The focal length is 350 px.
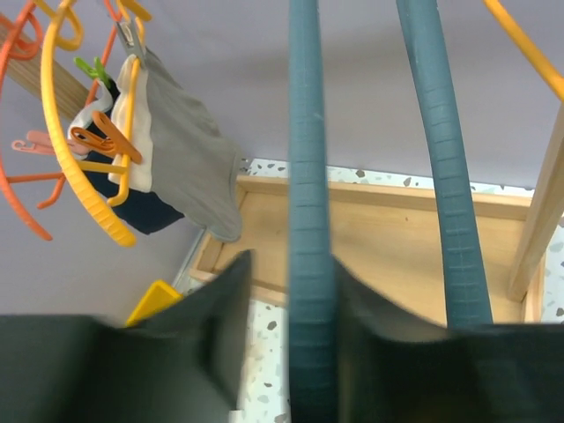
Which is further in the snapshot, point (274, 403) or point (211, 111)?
point (211, 111)

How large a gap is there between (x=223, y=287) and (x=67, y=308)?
65.3 cm

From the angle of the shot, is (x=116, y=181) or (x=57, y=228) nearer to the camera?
(x=116, y=181)

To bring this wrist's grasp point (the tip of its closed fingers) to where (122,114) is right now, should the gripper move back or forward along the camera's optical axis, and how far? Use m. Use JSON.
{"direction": "forward", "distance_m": 0.200}

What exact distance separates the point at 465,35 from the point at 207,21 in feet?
1.177

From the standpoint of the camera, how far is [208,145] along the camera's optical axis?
1.663 ft

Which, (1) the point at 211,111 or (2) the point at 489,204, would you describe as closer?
(2) the point at 489,204

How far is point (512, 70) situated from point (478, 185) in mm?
229

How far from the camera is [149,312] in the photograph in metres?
0.691

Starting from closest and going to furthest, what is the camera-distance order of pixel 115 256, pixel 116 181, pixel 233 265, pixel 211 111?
pixel 233 265, pixel 116 181, pixel 115 256, pixel 211 111

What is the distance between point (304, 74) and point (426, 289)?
470mm

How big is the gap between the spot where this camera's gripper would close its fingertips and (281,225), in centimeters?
55.4

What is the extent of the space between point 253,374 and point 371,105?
480 mm

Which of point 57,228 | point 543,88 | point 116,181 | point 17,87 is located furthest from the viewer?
point 57,228

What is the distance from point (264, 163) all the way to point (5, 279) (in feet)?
1.727

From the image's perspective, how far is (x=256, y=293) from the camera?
60.8cm

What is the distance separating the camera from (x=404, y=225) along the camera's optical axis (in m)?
0.596

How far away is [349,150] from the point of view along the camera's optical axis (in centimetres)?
66.0

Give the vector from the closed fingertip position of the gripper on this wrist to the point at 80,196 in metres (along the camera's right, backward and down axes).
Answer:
(-0.142, -0.087, -0.032)

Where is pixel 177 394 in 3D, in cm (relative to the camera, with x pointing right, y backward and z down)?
(-2.1, -6.4, 3.3)

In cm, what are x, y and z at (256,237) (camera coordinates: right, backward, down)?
(-6.6, -71.3, 4.2)

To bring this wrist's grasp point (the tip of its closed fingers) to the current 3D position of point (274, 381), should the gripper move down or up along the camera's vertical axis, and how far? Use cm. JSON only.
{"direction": "down", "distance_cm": 25.1}

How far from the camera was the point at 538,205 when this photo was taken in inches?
11.25

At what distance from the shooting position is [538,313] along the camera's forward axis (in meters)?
0.420

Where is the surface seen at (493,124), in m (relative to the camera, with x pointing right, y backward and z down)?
(0.279, -0.470, -0.126)

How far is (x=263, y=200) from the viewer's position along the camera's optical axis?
75.4 centimetres

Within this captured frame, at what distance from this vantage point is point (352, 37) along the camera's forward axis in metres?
0.439
